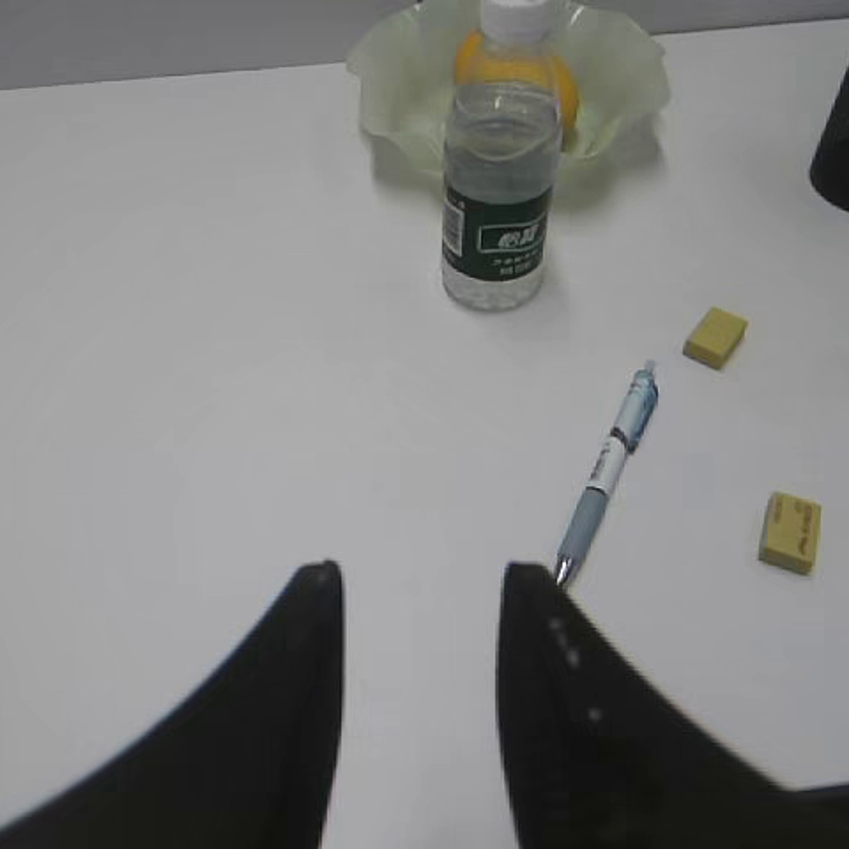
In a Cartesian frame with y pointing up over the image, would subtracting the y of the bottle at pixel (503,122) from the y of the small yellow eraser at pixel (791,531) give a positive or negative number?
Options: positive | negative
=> negative
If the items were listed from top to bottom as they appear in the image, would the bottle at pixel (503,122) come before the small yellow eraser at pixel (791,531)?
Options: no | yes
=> yes
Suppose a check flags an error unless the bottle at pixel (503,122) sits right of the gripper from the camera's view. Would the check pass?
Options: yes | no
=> yes
